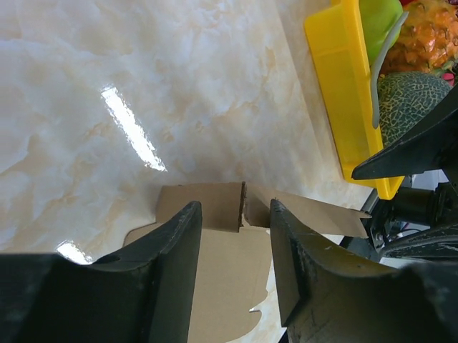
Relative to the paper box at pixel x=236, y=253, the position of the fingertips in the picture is higher.
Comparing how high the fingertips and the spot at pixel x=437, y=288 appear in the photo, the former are higher.
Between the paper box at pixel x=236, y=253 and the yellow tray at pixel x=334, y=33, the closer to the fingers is the paper box.
